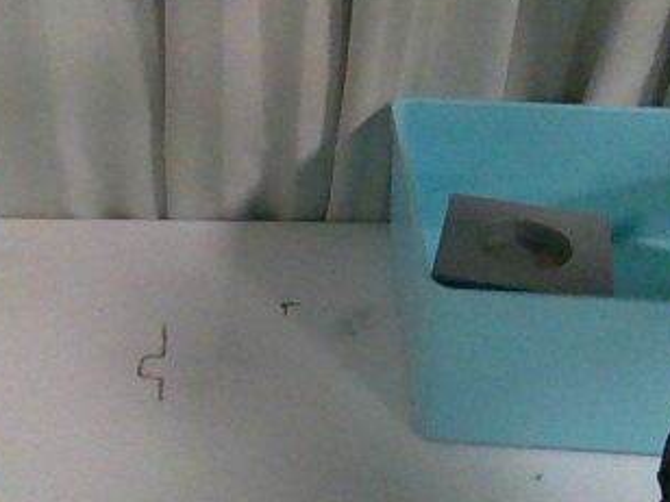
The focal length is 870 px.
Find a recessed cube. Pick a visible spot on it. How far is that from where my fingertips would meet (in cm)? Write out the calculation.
Where the fingertips would meet: at (288, 423), depth ~ 10.2 cm
Recessed cube: at (501, 244), depth ~ 48.4 cm
Ahead = object depth - fingertip depth = 48.4 - 10.2 = 38.2 cm
Right of the fingertips ~ 15.2 cm
Down from the fingertips ~ -1.9 cm
Total distance = sqrt(ahead**2 + right**2 + down**2) = sqrt(38.2**2 + 15.2**2 + (-1.9)**2) = 41.2 cm
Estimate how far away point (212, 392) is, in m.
0.50
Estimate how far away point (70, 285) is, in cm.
58.7
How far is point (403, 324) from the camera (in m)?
0.52
